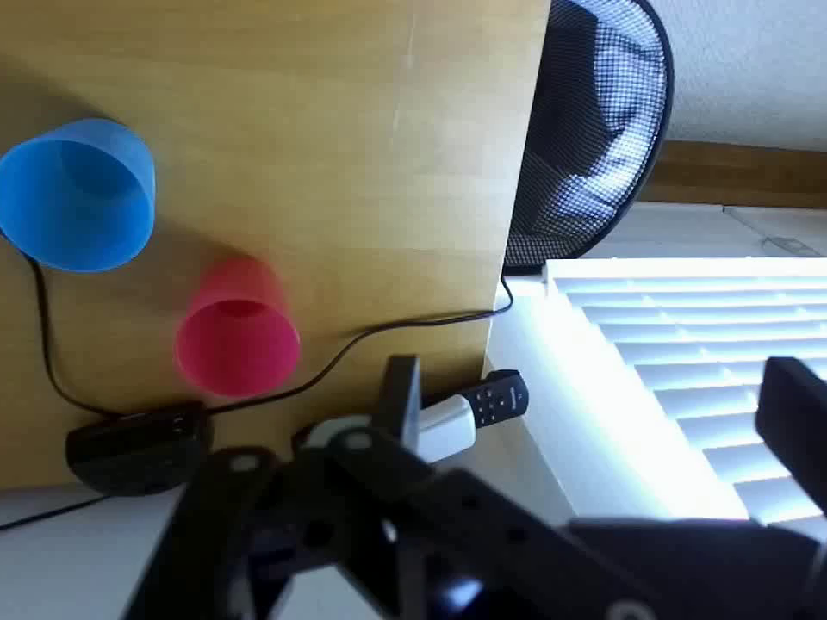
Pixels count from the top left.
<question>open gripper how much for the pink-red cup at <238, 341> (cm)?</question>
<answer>8.3 centimeters</answer>
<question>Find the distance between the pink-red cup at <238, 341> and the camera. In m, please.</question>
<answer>0.460 meters</answer>
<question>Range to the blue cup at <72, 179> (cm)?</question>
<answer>41.0 centimeters</answer>
